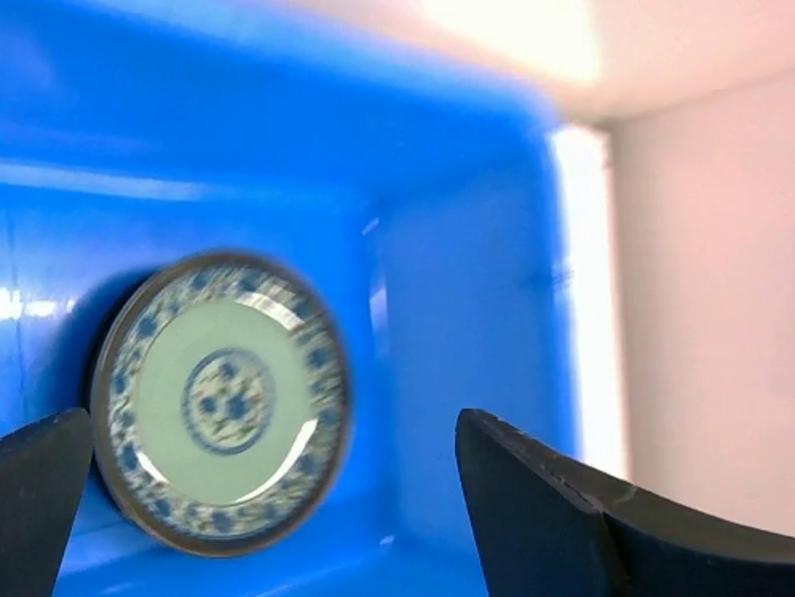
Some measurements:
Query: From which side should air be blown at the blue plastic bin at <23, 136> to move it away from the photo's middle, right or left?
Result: right
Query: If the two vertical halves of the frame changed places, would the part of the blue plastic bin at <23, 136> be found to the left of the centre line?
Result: no
